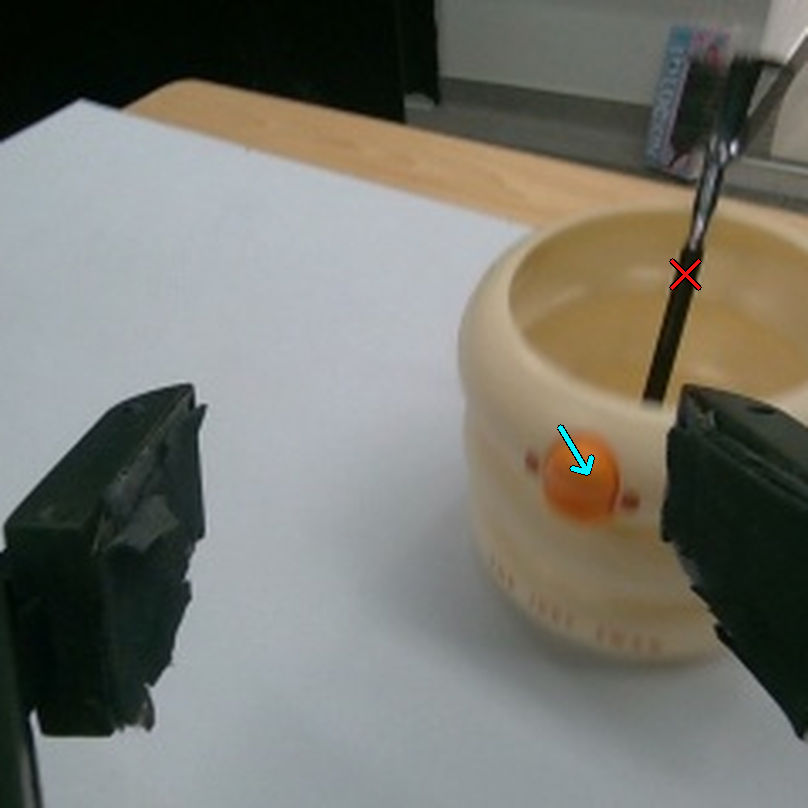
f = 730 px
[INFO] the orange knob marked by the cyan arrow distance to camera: 16 cm
